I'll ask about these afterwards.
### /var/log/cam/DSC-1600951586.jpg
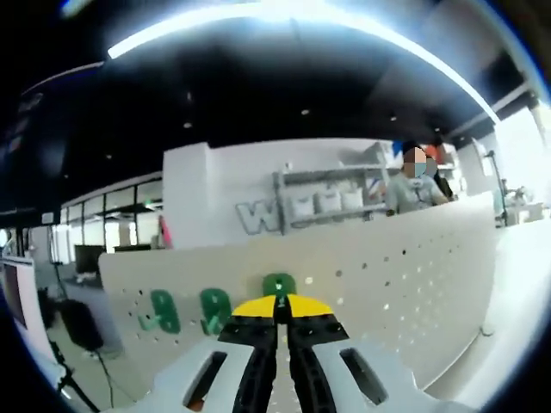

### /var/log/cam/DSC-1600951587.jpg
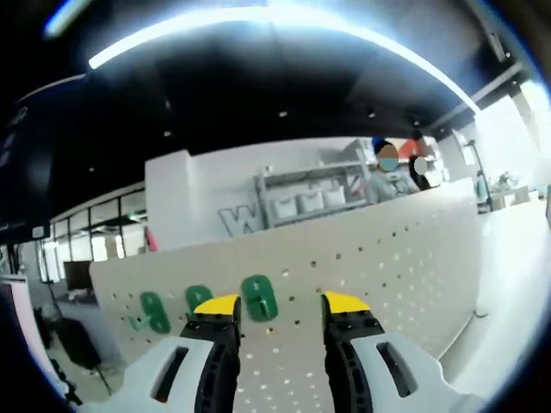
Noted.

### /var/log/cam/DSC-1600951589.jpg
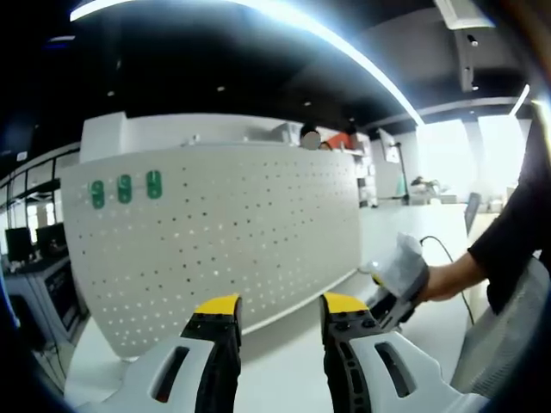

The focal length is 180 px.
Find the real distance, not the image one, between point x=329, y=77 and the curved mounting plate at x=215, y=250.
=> 312.4 centimeters
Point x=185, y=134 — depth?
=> 227.2 centimeters
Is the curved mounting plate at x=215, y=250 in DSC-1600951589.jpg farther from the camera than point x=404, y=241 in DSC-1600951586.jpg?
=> yes
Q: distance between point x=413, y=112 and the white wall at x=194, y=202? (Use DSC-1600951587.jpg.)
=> 430.8 centimeters
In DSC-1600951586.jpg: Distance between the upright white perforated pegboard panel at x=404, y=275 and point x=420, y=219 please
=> 6.4 centimeters
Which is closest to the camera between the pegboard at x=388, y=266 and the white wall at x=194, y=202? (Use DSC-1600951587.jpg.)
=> the pegboard
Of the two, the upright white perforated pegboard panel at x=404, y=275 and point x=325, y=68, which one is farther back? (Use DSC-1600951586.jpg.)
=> point x=325, y=68
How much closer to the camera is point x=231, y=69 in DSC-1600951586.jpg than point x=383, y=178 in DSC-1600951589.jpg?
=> 301.4 centimeters
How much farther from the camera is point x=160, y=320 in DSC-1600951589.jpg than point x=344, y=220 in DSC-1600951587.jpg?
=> 5.8 centimeters
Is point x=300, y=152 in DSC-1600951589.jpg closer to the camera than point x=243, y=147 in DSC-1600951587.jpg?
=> yes
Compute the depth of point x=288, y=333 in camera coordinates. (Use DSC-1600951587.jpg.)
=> 14.2 centimeters
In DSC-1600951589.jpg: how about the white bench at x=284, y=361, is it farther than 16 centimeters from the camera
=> yes
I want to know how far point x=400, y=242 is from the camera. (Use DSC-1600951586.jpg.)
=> 15.1 centimeters
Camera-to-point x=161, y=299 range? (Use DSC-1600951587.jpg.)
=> 12.6 centimeters
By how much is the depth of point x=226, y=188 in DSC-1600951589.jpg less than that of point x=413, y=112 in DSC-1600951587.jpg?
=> 221.5 centimeters
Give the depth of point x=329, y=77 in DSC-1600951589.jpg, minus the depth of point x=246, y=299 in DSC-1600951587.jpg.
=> 216.3 centimeters
